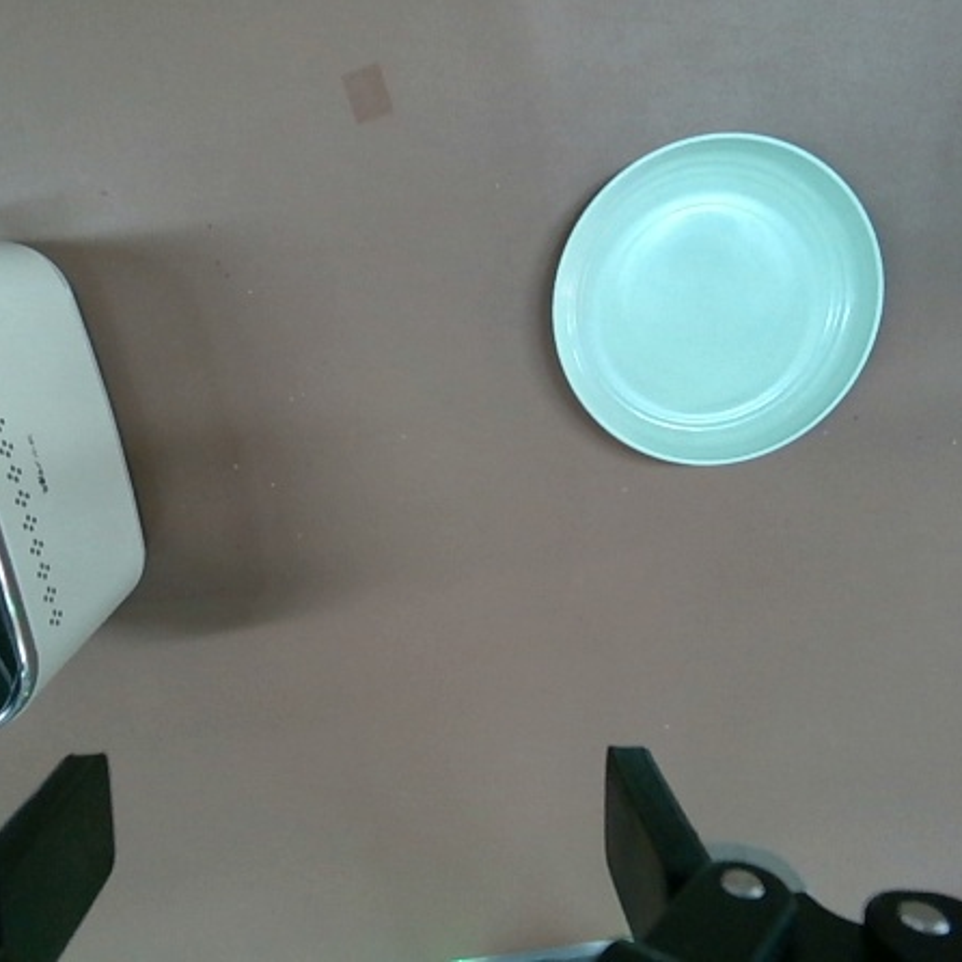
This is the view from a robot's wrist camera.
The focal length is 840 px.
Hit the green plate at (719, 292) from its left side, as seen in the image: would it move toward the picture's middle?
No

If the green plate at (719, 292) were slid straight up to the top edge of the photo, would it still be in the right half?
Yes

